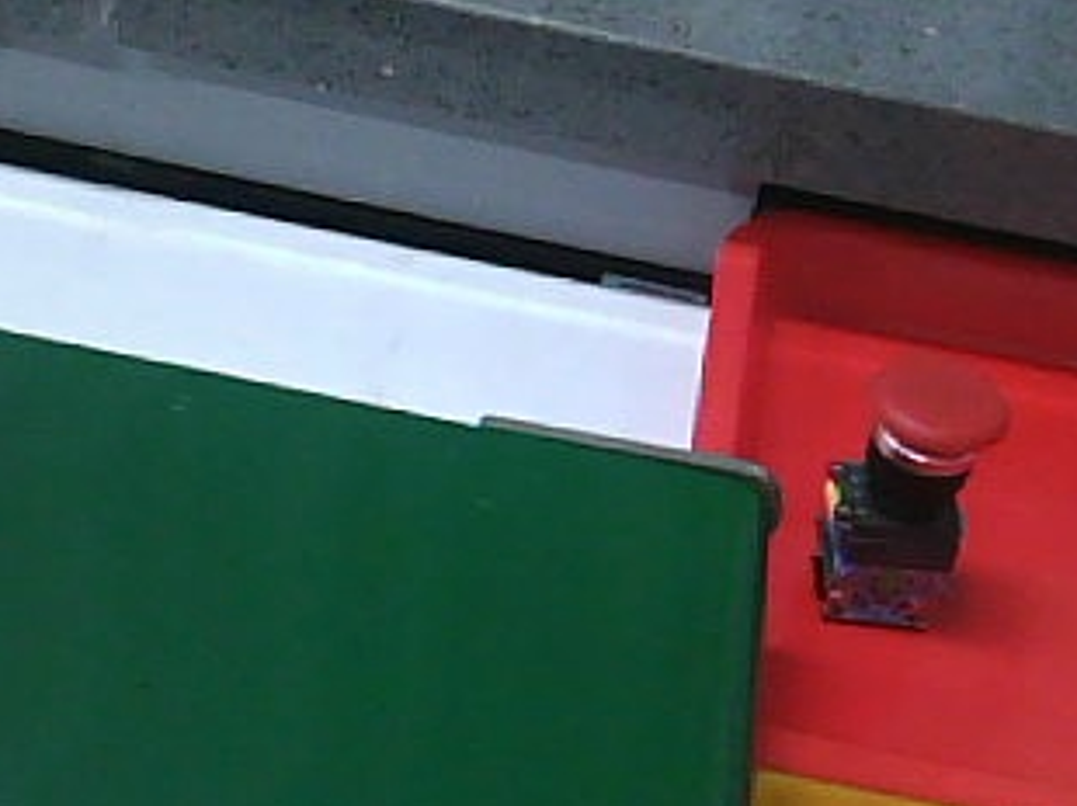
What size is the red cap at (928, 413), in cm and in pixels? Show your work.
True size ≈ 3.6 cm
Opposite edges: (877, 413), (1009, 413)
Size in pixels = 1009 − 877 = 132 px
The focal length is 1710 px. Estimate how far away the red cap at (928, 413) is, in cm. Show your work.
Distance = focal length × true size ÷ size in pixels = 1710 × 3.6 ÷ 132 = 46.6 cm
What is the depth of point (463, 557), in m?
0.40
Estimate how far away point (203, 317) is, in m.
0.57
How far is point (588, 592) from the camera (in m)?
0.40
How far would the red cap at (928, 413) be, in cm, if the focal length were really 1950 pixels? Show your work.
Distance = focal length × true size ÷ size in pixels = 1950 × 3.6 ÷ 132 = 53.2 cm
